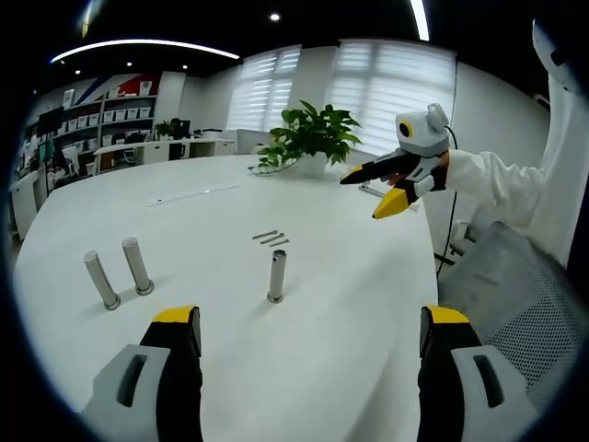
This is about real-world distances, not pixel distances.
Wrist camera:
The spot at [310, 264] and the spot at [264, 243] sit about 8.4 centimetres from each other.
The depth of the spot at [433, 341] is 6.6 centimetres.
From the lens, the spot at [396, 326] is about 19.5 centimetres away.
The z-distance from the camera to the spot at [310, 264] is 28.3 centimetres.
Of the spot at [406, 352] and the spot at [264, 243], the more distant from the viewpoint is the spot at [264, 243].
The difference in camera distance, the spot at [179, 116] minus the spot at [197, 320], is 356.4 centimetres.
The distance of the spot at [396, 326] from the spot at [179, 116] is about 566.5 centimetres.
